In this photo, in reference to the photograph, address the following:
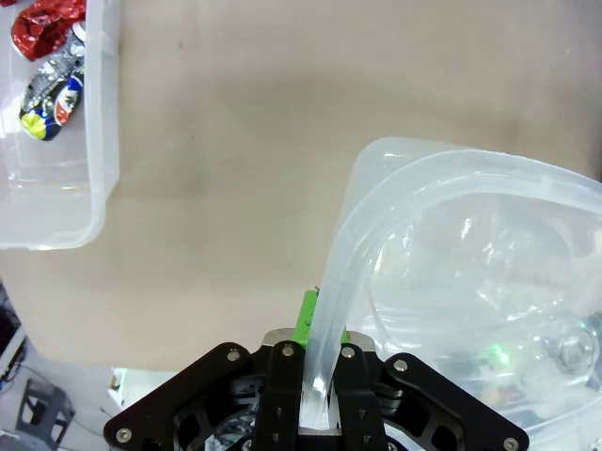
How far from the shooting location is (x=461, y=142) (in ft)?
1.129

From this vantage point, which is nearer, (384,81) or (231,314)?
(384,81)

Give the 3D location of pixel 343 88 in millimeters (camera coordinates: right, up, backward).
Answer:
(41, 136, -308)

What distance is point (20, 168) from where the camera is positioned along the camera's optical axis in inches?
11.65

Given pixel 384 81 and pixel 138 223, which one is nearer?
pixel 384 81

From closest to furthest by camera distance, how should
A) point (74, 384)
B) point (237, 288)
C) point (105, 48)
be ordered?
point (105, 48) < point (237, 288) < point (74, 384)

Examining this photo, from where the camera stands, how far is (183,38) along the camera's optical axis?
0.269 metres

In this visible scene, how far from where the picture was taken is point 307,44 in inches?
11.22

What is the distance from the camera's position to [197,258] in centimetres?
37.6

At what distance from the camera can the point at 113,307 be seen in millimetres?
395

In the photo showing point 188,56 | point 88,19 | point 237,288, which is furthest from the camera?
point 237,288

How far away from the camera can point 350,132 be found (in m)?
0.328

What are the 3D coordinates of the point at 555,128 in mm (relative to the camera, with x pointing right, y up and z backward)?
(334, 134, -345)

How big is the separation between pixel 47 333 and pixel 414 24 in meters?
0.634

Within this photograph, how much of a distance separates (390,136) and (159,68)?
240mm

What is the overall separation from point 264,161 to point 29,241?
24.0 centimetres

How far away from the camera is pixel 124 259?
1.200 feet

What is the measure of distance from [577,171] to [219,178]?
49.1 cm

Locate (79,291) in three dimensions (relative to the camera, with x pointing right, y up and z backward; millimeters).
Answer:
(-292, -81, -380)

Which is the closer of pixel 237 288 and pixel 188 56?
pixel 188 56

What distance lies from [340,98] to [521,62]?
8.98 inches

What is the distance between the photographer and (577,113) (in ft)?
1.104

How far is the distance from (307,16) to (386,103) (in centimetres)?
11.6
